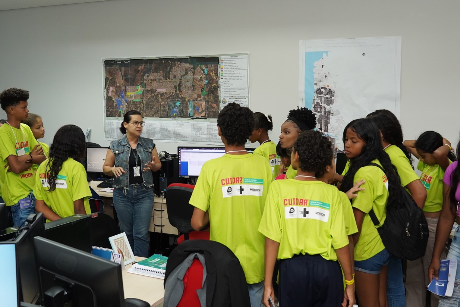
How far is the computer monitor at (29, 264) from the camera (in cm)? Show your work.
Edges: (35, 214), (28, 302)
True size ≈ 33.6 cm
Apparent size = √((35 − 28)² + (302 − 214)²) = 88 px
Focal length ≈ 490 px
Distance = focal length × true size / apparent size = 490 × 33.6 / 88 = 187.1 cm
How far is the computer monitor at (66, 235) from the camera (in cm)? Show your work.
Edges: (44, 233), (91, 233)
True size ≈ 22.4 cm
Apparent size = 91 − 44 = 47 px
Distance = focal length × true size / apparent size = 490 × 22.4 / 47 = 233.5 cm
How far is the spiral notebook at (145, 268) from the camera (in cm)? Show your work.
Edges: (128, 269), (164, 276)
True size ≈ 20.4 cm
Apparent size = √((164 − 128)² + (276 − 269)²) = 37 px
Distance = focal length × true size / apparent size = 490 × 20.4 / 37 = 270.2 cm
